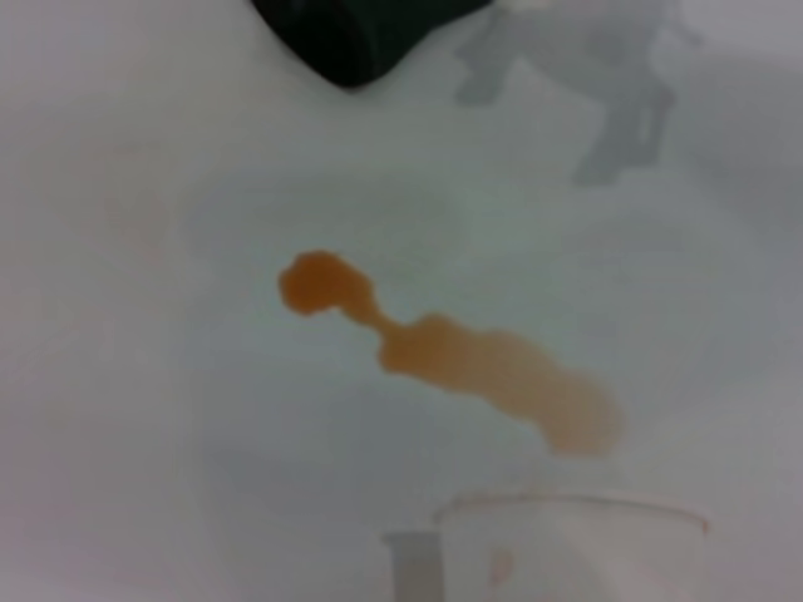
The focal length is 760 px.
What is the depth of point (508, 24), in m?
0.374
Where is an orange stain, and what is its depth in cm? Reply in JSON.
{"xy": [497, 366], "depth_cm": 27.1}
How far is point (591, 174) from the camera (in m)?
0.324
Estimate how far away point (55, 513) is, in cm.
23.4
